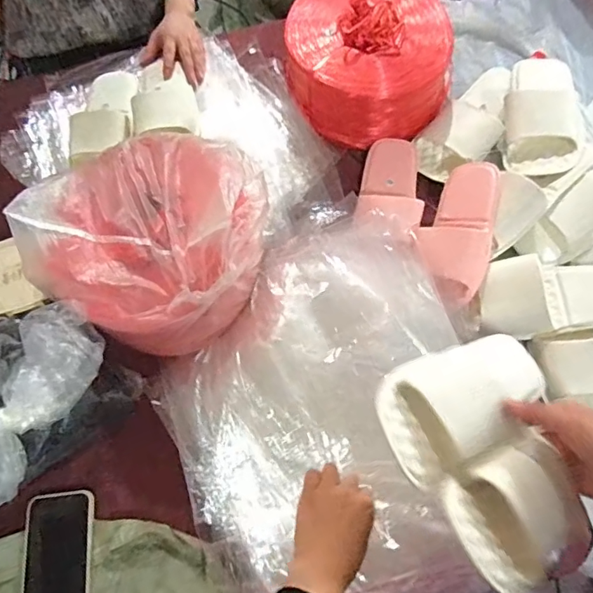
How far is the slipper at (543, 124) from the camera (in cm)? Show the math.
Opposite edges: (544, 58), (544, 176)
Physical size across the line of sight ≈ 18.6 cm
Size in the image = 176 - 58 = 118 px
Focal length ≈ 500 px
Distance from the camera = focal length * physical size / size in the image = 500 * 18.6 / 118 = 78.8 cm
